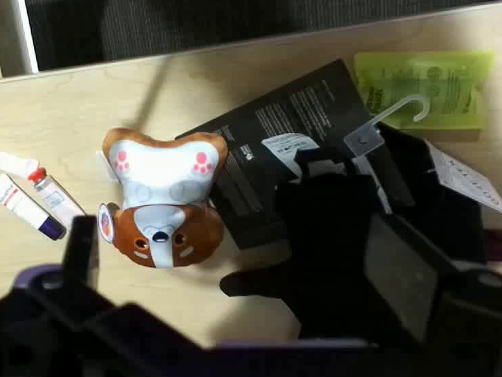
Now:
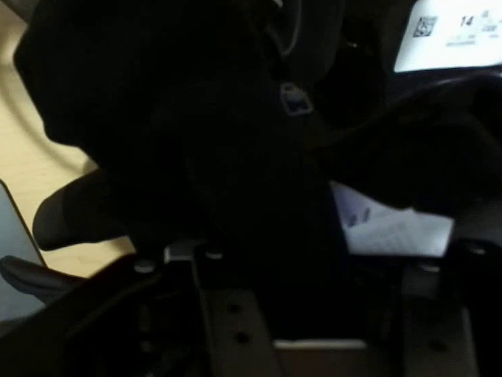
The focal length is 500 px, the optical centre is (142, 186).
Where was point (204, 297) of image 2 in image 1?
on the gripper
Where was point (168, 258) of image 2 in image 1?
on the gripper
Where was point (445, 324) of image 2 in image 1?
on the gripper
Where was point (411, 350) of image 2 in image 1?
on the gripper
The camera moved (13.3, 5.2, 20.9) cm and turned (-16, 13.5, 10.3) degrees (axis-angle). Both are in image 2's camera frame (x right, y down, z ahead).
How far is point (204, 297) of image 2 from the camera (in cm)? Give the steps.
Same point in image 1: it moves with the camera, so can't triangulate
Estimated depth ≈ 10.1 cm
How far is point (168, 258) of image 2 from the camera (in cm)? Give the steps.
Same point in image 1: it moves with the camera, so can't triangulate
Estimated depth ≈ 12.7 cm
